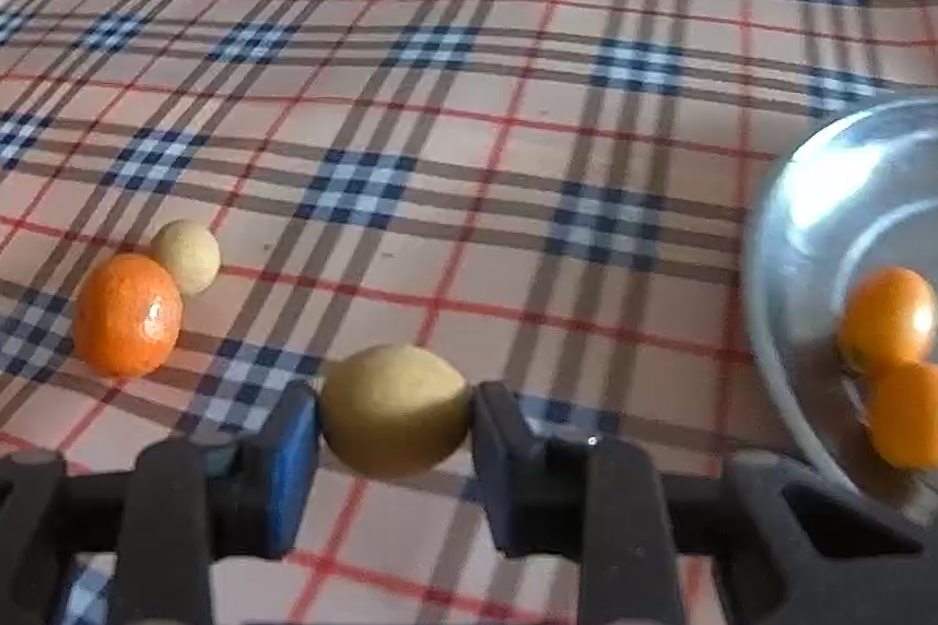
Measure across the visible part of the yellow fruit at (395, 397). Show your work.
Physical span ≈ 2.2 cm
Edges: (395, 345), (395, 476)
Span in pixels = 476 - 345 = 131 px
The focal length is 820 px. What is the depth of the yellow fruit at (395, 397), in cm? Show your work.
Distance = focal length * physical span / span in pixels = 820 * 2.2 / 131 = 13.8 cm
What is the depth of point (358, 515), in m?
0.23
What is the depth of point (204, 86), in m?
0.40
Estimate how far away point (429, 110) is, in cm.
35.2
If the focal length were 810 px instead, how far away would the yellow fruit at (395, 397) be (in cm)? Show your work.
Distance = focal length * physical span / span in pixels = 810 * 2.2 / 131 = 13.6 cm
